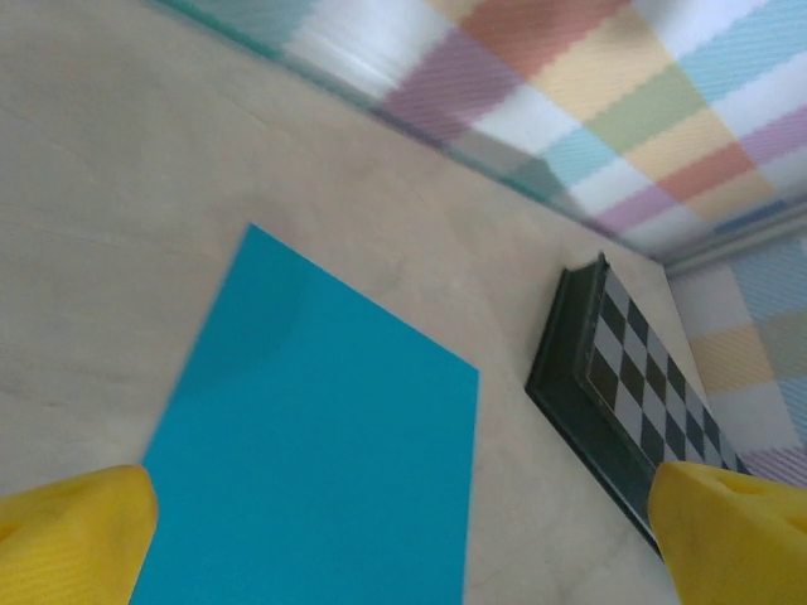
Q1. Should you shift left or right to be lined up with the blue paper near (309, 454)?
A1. left

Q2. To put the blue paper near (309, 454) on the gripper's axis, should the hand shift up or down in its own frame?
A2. down

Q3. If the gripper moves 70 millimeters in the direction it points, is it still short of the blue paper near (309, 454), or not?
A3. yes

